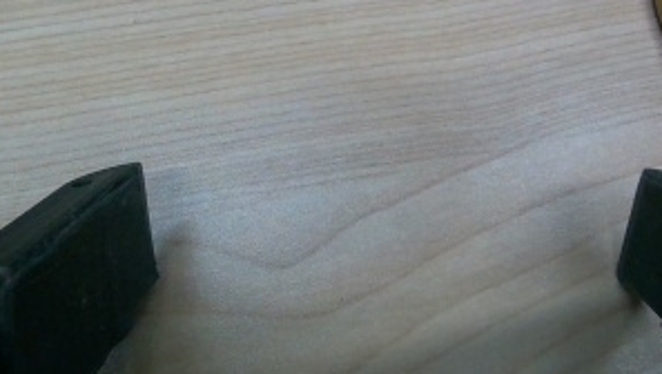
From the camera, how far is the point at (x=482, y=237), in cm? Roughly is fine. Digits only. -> 11
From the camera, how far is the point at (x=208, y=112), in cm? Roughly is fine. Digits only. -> 12
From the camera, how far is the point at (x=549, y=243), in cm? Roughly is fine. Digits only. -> 11
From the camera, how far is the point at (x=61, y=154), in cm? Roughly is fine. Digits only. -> 12
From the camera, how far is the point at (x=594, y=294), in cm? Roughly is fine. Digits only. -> 11
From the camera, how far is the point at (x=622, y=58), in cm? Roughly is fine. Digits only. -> 13
